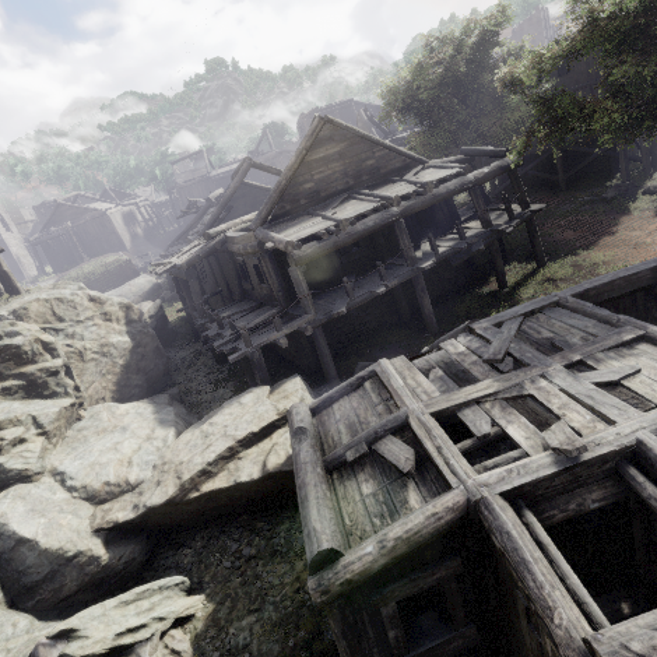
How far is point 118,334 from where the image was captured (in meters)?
18.6

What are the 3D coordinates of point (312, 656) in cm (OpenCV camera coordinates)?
(-29, 574, 788)

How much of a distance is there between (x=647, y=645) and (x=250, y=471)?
8087mm

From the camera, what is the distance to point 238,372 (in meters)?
19.7

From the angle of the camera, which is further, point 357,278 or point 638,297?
point 357,278

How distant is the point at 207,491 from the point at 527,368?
7536 mm

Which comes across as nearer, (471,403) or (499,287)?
(471,403)

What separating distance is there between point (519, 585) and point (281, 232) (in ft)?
43.1

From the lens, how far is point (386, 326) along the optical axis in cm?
1932

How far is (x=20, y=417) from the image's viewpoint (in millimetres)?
12149

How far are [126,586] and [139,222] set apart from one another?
5800 cm

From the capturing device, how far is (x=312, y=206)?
17630mm

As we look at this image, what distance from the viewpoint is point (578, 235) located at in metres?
22.7

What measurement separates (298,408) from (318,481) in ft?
8.63

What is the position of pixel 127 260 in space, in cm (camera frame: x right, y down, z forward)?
(-1923, -653, 4252)

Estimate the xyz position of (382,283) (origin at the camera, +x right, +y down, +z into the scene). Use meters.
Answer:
(1.95, -1.67, 16.28)

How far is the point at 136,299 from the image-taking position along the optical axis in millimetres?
37833

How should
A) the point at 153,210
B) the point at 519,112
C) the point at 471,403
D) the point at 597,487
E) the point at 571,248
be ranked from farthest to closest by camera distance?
the point at 153,210 → the point at 519,112 → the point at 571,248 → the point at 471,403 → the point at 597,487

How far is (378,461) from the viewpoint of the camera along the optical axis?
24.9 feet

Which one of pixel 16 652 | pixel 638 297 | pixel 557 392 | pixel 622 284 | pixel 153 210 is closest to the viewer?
pixel 557 392

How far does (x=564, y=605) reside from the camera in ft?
15.0

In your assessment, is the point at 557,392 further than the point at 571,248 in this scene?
No

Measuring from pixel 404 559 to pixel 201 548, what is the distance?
673 centimetres
